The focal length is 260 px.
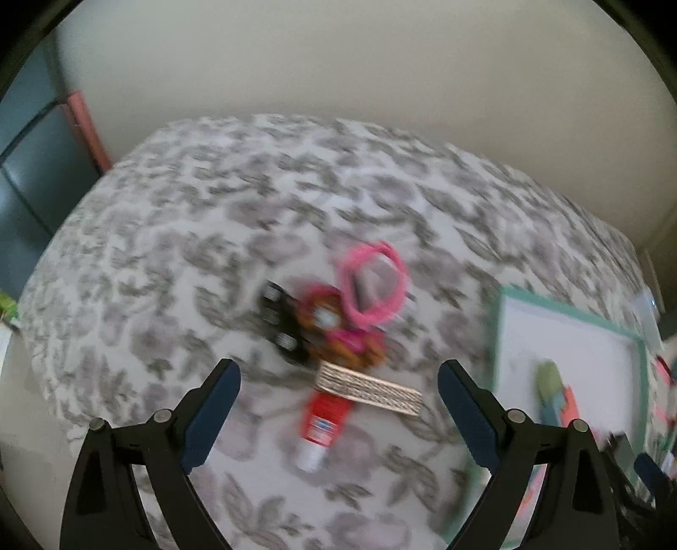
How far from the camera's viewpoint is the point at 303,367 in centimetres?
20.8

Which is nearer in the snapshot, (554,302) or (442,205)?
(554,302)

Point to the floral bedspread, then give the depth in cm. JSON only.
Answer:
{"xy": [191, 237], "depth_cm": 28.5}

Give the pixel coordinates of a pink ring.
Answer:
[375,284]

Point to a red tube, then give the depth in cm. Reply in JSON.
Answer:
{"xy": [322, 423], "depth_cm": 16.9}

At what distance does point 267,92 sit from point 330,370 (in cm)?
58.5

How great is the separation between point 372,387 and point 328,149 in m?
0.351

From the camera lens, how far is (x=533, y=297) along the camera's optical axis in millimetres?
199

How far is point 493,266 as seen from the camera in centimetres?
25.1

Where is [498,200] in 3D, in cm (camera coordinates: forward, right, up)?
(30.5, 23.1, 13.0)

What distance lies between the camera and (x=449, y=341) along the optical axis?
0.214 meters

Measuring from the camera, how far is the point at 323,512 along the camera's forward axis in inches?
5.78

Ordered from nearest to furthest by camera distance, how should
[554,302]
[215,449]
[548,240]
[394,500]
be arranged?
1. [394,500]
2. [215,449]
3. [554,302]
4. [548,240]

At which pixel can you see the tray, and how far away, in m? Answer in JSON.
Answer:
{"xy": [499, 322], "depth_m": 0.188}

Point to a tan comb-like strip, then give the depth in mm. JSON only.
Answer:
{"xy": [368, 387], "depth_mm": 171}

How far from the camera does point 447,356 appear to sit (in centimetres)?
20.8

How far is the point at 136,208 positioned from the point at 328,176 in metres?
0.337

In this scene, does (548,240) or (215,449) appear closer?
(215,449)

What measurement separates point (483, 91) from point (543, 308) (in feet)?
1.206

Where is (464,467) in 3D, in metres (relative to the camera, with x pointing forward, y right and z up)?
(0.158, 0.104, -0.145)

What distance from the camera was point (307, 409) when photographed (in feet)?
0.625

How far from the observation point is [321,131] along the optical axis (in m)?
0.400
